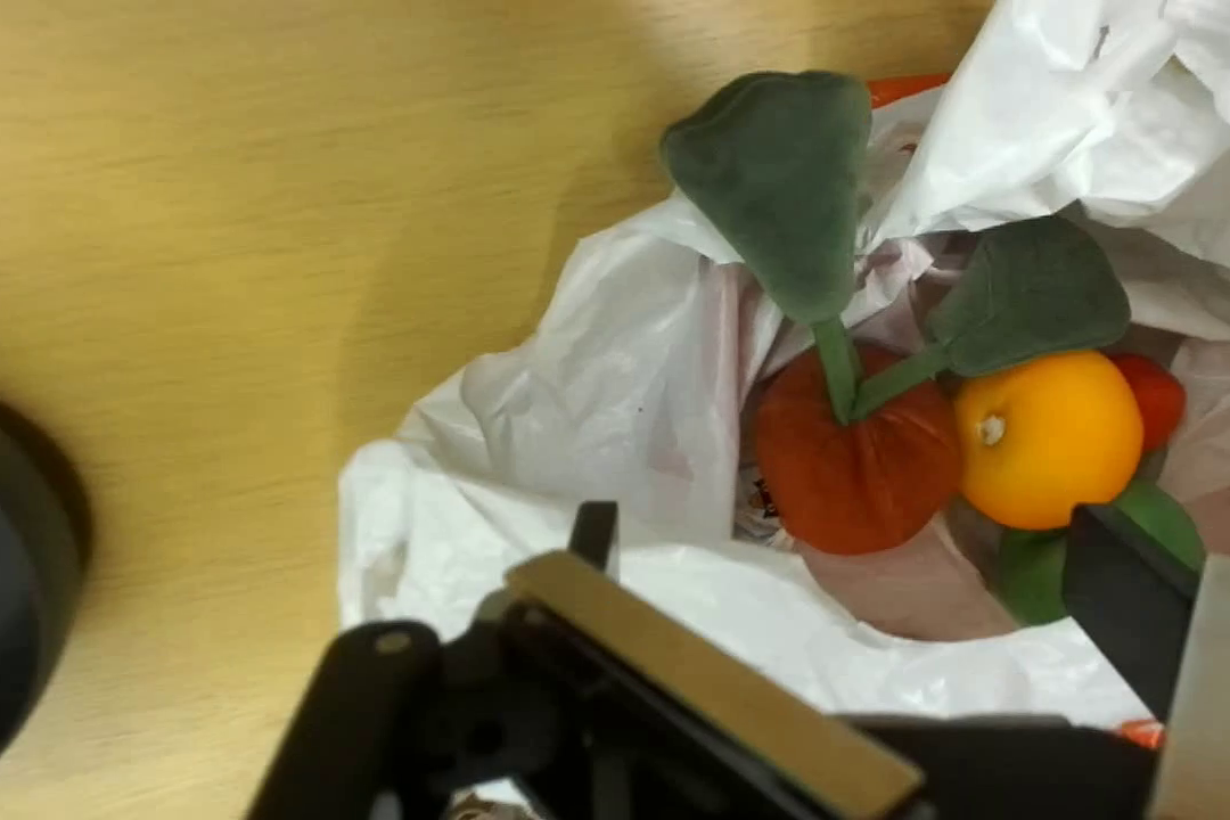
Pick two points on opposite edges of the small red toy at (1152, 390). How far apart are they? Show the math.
True size ≈ 3.7 cm
Opposite edges: (1139, 355), (1171, 437)
Size in pixels = sqrt((1171 - 1139)^2 + (437 - 355)^2) = 88 px
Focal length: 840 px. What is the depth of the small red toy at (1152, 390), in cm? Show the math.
Distance from the camera = focal length * true size / size in pixels = 840 * 3.7 / 88 = 35.3 cm
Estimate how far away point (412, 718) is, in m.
0.096
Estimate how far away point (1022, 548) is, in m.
0.342
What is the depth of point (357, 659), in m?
0.100
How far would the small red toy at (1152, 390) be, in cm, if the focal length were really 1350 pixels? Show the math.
Distance from the camera = focal length * true size / size in pixels = 1350 * 3.7 / 88 = 56.8 cm
